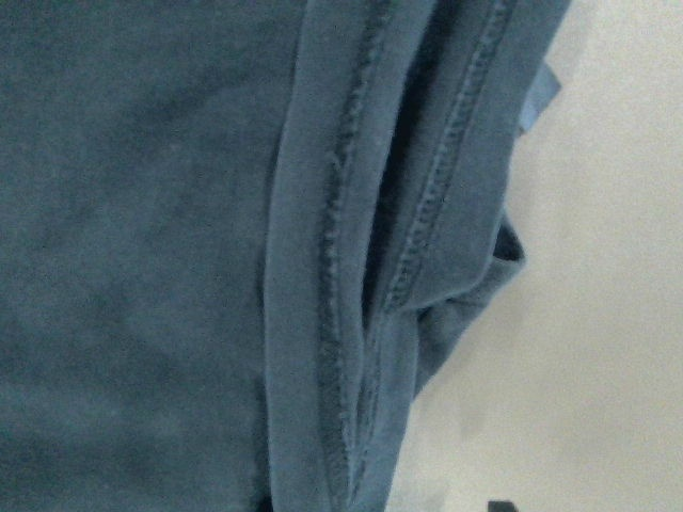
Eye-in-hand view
measured depth of the point at [522, 365] - 15.8 centimetres
viewer distance to the point at [575, 277] - 15.1 centimetres
d(the point at [66, 365], the point at [575, 277]) - 14.4 centimetres
true distance the point at [183, 181] to the point at [508, 330] - 10.4 centimetres
straight-line distance the point at [408, 255] to the point at [113, 193] - 7.2 centimetres
the point at [183, 181] or the point at [508, 330] farther away - the point at [508, 330]
the point at [113, 193] z distance from camera - 11.8 centimetres
the point at [66, 365] depth from viewpoint - 12.1 centimetres
